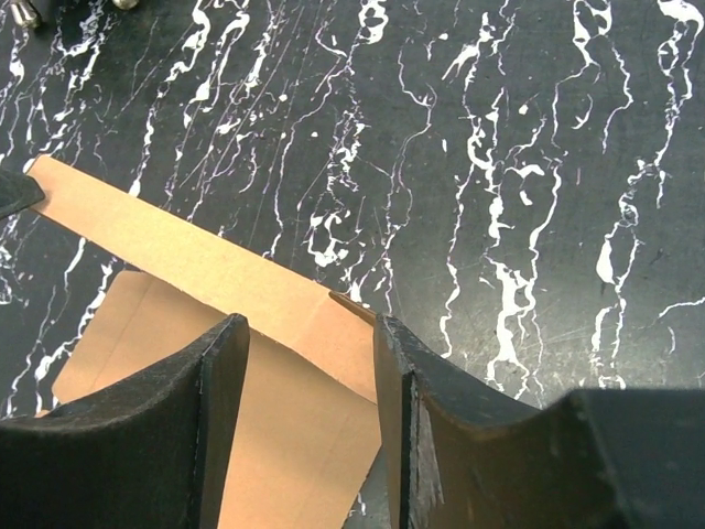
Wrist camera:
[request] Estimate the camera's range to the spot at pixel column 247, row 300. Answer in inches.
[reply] The camera is 7.7 inches from the spot at pixel column 247, row 300.
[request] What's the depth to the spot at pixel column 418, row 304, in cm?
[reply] Looks like 32.1 centimeters.
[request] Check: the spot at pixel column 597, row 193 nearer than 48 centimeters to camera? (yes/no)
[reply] Yes.
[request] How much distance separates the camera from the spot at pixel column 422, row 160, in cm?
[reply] I'd say 35.0 centimeters.
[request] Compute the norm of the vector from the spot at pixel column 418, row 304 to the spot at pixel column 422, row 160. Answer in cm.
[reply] I'd say 10.6 centimeters.
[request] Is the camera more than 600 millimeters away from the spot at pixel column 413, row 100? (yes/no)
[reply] No.
